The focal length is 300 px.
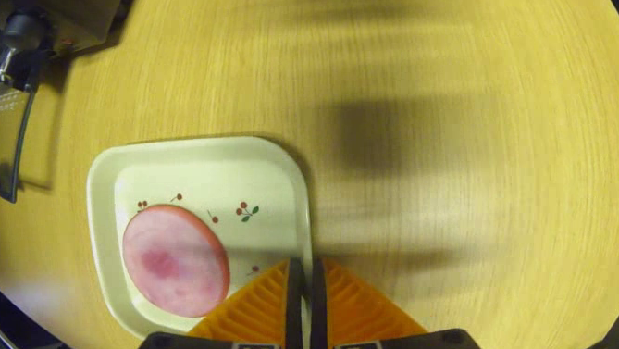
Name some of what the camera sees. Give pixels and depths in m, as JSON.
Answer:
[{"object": "worktop", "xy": [407, 104], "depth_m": 0.152}, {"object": "plate", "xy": [167, 154], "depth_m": 0.165}]

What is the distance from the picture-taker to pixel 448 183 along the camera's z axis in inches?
5.83

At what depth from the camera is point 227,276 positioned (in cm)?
16.3

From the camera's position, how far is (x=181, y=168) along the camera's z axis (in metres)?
0.17

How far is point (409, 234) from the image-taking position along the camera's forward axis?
0.15 meters

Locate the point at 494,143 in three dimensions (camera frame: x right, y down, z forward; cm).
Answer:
(10.1, -1.6, 14.3)

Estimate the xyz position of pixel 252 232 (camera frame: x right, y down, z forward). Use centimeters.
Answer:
(-3.1, 3.7, 16.3)

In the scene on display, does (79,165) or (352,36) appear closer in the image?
(352,36)

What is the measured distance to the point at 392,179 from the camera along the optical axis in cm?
15.4

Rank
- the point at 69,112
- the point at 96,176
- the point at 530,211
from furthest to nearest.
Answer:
1. the point at 69,112
2. the point at 96,176
3. the point at 530,211

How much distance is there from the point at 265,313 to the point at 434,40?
0.18m

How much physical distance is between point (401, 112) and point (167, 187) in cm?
14.6

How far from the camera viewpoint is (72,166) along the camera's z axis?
0.649 ft

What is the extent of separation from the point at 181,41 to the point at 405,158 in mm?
171

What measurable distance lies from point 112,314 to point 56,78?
254mm

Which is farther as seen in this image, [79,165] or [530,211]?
[79,165]

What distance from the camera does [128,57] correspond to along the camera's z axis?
18.8 cm

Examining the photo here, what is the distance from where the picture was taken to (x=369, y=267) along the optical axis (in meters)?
0.16
